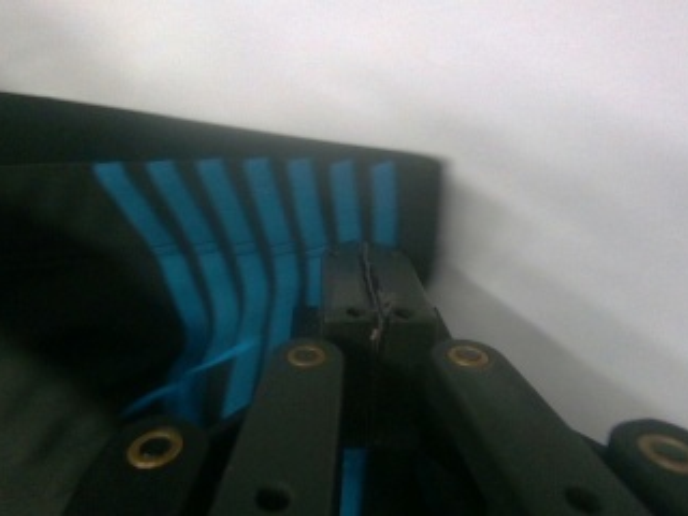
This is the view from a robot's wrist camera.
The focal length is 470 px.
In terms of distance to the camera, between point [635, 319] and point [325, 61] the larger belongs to point [325, 61].
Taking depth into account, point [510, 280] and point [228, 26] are 13.8 cm apart.
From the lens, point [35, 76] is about 19.9 cm away.
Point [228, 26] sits 17.4 cm from the camera.
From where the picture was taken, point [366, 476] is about 8.3 cm away.
